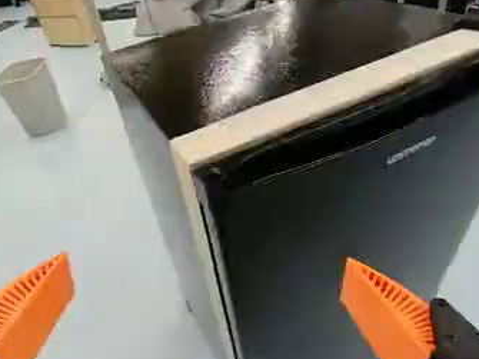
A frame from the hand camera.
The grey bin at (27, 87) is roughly 0.28 metres across.
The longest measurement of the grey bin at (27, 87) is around 0.42 metres.
